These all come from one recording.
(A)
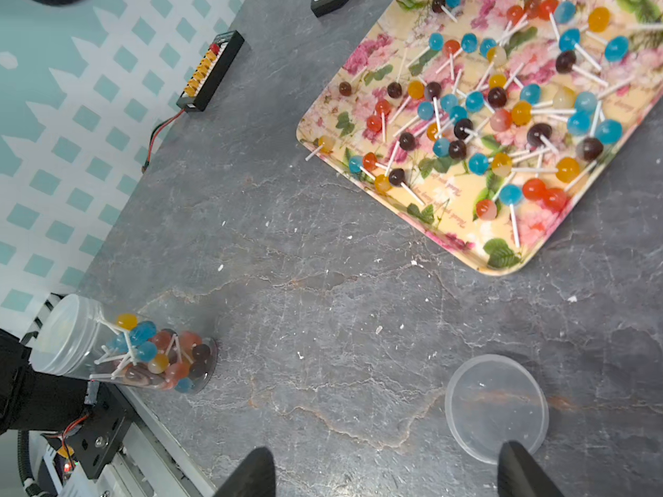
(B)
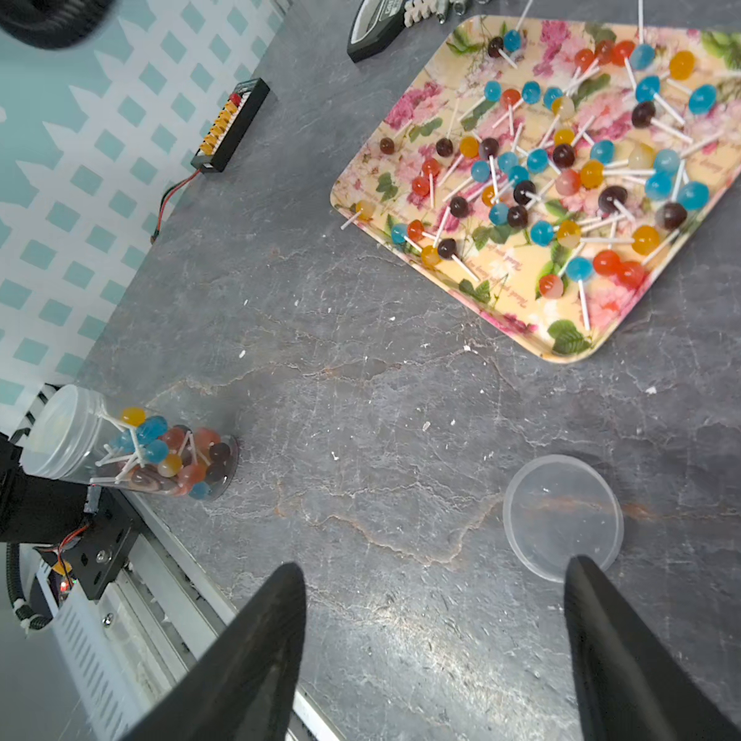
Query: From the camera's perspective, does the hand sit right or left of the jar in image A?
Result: right
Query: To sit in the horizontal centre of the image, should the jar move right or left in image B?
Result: right
